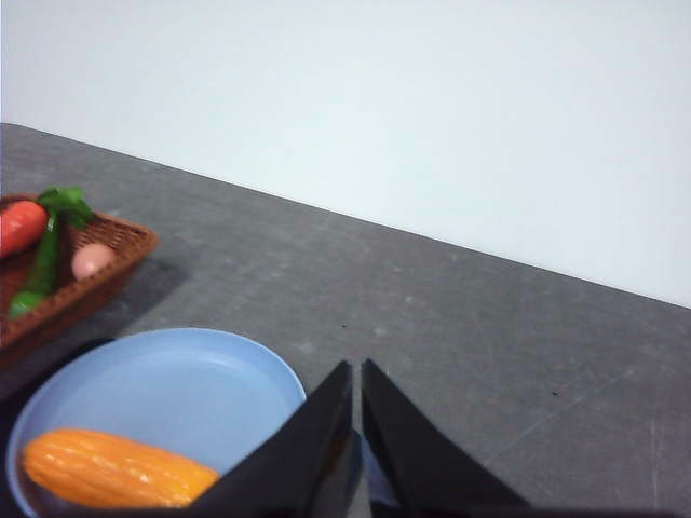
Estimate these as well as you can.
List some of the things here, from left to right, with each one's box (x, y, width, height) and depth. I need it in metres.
brown wicker basket: [0, 213, 158, 156], 0.412 m
red tomato: [0, 201, 48, 57], 0.476 m
light blue plate: [6, 328, 300, 190], 0.407 m
green leafy vegetable: [9, 187, 84, 132], 0.508 m
pink egg: [71, 243, 45, 37], 0.467 m

